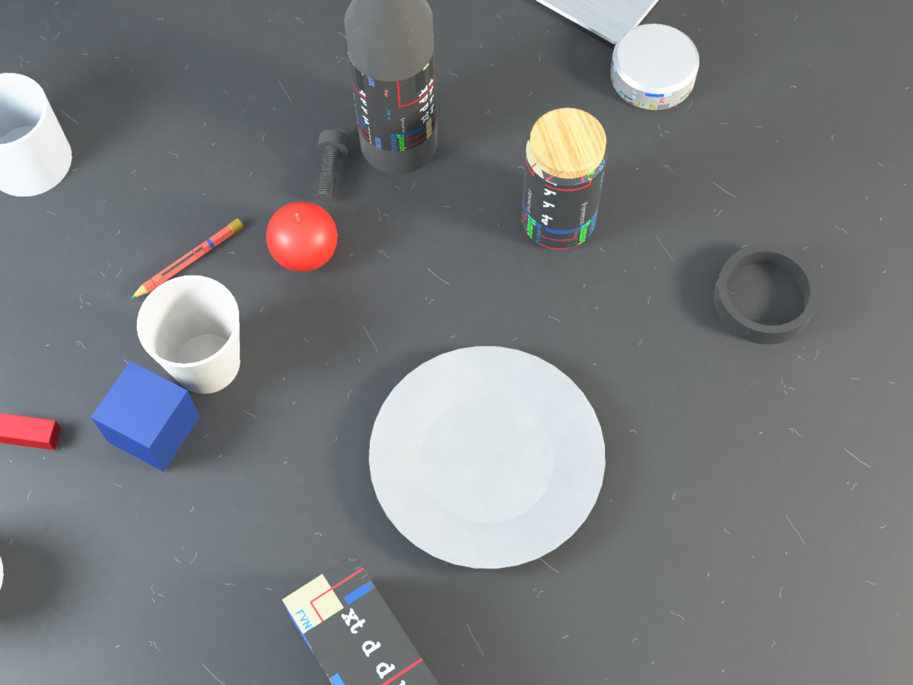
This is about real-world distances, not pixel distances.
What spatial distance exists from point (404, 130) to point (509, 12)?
0.760ft

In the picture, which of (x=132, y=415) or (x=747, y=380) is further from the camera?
(x=747, y=380)

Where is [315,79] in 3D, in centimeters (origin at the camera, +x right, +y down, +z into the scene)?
(-14.2, -26.5, 134.1)

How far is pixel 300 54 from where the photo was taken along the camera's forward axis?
4.445ft

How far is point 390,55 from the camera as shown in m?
1.124

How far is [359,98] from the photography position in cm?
120.6

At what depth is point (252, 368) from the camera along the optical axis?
1207 millimetres

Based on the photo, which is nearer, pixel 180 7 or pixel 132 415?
pixel 132 415

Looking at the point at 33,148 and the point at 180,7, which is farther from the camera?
the point at 180,7

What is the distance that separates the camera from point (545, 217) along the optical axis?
120.4 cm

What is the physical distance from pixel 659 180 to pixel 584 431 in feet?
0.916

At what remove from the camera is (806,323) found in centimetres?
121.1

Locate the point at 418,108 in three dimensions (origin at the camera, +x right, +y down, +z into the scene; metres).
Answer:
(-0.034, -0.213, 1.207)

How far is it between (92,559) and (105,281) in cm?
26.8

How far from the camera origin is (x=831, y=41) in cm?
135.7

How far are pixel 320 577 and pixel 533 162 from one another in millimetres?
398

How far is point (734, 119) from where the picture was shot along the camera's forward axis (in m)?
1.317

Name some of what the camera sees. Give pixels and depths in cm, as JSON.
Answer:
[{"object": "pencil", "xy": [189, 257], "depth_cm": 124.4}, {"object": "plate", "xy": [487, 457], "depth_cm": 116.5}]
